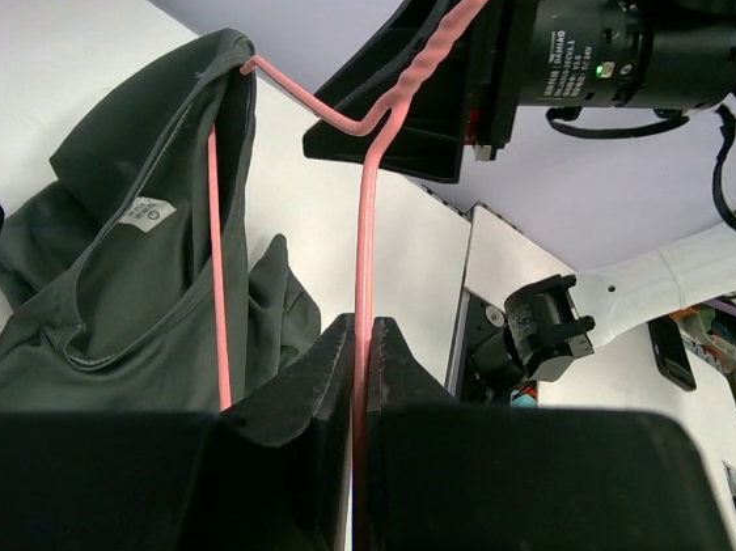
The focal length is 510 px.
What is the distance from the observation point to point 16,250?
1.164 ft

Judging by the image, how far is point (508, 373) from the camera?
0.539m

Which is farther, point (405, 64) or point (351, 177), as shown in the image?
point (351, 177)

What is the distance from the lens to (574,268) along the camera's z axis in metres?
0.832

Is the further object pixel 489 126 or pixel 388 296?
pixel 388 296

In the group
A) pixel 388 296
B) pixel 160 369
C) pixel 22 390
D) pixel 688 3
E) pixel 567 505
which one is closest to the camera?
pixel 567 505

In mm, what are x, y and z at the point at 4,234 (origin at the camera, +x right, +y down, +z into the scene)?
(-253, -28, 358)

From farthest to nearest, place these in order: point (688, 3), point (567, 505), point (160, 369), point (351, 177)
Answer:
point (351, 177)
point (160, 369)
point (688, 3)
point (567, 505)

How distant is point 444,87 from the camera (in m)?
0.222

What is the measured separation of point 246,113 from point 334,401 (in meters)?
0.215

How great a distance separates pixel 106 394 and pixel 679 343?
0.858 meters

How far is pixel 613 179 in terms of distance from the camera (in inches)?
27.91

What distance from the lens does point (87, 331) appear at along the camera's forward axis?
12.79 inches

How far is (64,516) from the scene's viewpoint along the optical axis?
0.101 ft

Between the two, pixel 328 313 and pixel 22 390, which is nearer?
pixel 22 390

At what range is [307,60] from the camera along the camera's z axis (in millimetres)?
694

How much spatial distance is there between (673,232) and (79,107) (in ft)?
2.557

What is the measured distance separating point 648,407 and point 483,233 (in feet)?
1.126

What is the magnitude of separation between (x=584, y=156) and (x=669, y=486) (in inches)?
29.28

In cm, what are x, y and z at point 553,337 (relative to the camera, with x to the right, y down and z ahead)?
(17.1, 5.7, 46.9)

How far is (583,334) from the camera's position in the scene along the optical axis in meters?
0.458

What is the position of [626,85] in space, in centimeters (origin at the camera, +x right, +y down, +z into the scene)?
(12.0, -8.8, 23.1)

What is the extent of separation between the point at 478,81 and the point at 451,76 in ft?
0.044
